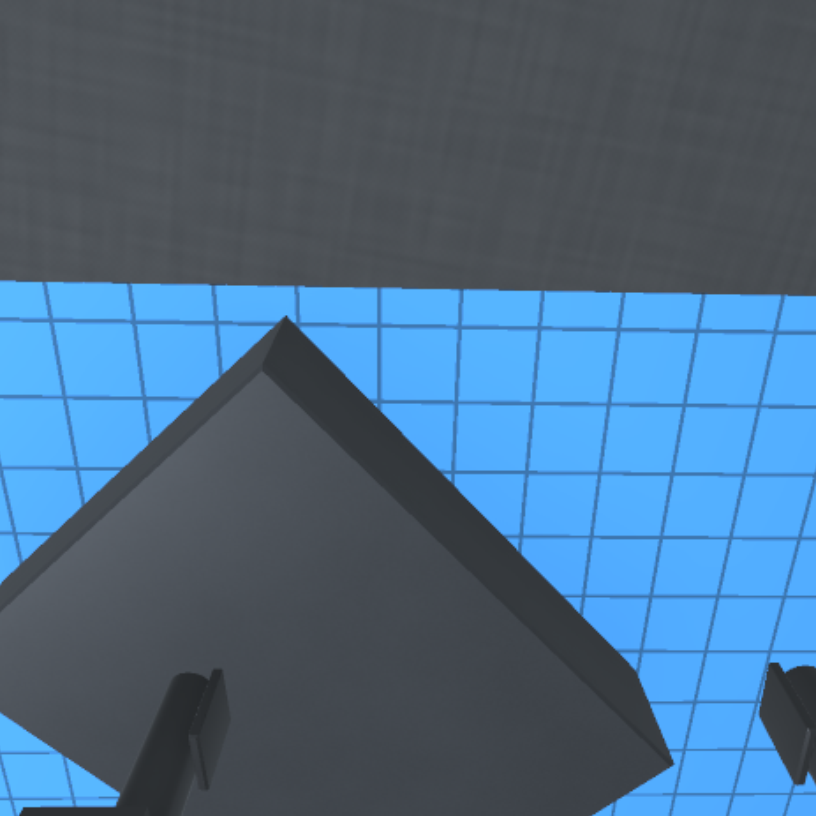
The box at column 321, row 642 is on the left or the right of the end effector? Left
In order to align with the spot at column 300, row 804, should the arm translate left or right? Left
How far ahead along the tool axis is the spot at column 663, row 430 from the TCP? Approx. 48 millimetres
Current distance from fingertips to the spot at column 282, row 771? Approx. 56 millimetres
In gripper-forward terms, how far away is the box from the tips? Approx. 10 millimetres
How do I reposition the tool tip sideways and up or down so it's aimed at the spot at column 663, row 430? Right: 41 millimetres / up: 35 millimetres
By how much should the gripper move forward to bring its tips level with the spot at column 300, row 804? Approx. 10 millimetres
Please report the up or down distance, in the wrist camera image, between the gripper's pointing line and the box. Up: 3 millimetres
